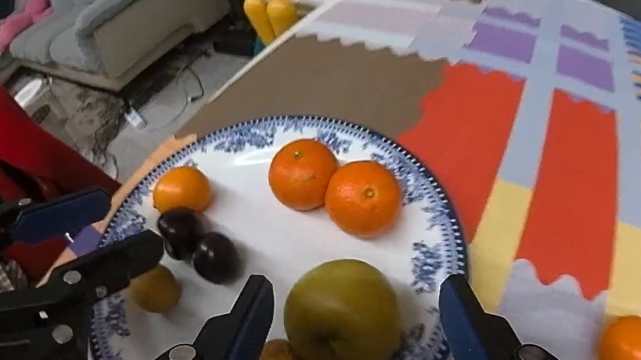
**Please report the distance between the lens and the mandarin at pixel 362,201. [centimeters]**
18 cm

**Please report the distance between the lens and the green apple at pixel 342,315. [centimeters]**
13 cm

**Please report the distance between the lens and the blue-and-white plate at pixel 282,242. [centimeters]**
20 cm

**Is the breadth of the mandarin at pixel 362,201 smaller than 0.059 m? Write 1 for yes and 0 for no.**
1

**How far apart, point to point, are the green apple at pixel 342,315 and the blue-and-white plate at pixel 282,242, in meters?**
0.08 m

